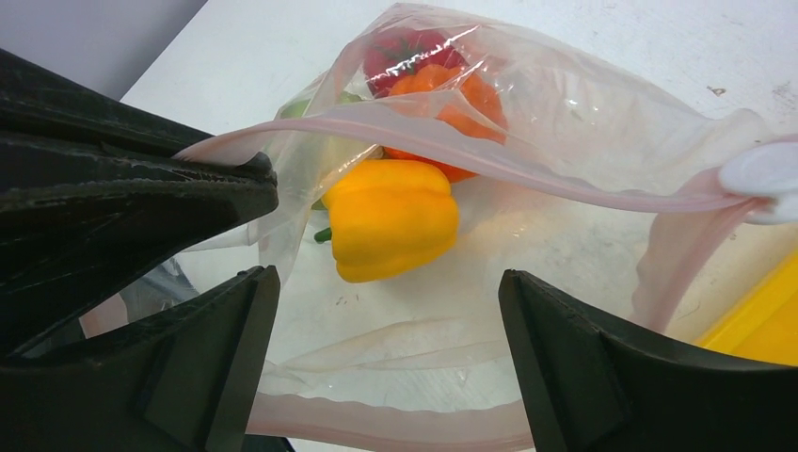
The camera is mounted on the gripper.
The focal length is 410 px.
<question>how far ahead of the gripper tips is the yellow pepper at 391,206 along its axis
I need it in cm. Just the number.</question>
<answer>7.6</answer>
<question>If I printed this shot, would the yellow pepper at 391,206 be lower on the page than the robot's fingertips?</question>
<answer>No.</answer>
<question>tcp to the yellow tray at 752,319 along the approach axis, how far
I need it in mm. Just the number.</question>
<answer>13</answer>
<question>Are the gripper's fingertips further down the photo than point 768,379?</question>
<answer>No.</answer>
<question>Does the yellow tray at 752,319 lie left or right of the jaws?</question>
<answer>right</answer>
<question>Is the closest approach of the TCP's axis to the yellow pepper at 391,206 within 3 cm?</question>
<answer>No.</answer>
